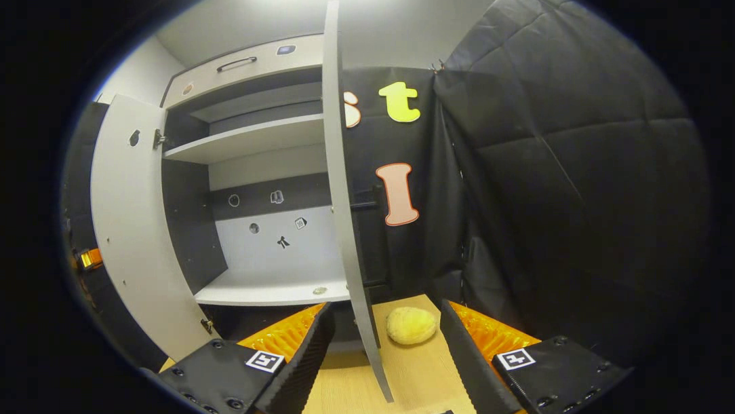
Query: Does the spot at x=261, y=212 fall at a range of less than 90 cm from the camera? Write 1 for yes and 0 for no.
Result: 1
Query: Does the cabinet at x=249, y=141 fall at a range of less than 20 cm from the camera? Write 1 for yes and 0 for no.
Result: 0
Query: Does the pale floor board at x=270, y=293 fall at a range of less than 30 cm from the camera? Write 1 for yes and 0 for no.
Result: 0
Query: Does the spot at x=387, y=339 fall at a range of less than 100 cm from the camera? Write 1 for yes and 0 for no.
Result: 1
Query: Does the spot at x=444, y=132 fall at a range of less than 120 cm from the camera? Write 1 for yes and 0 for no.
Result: 1
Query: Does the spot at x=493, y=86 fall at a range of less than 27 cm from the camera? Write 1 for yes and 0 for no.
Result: 0
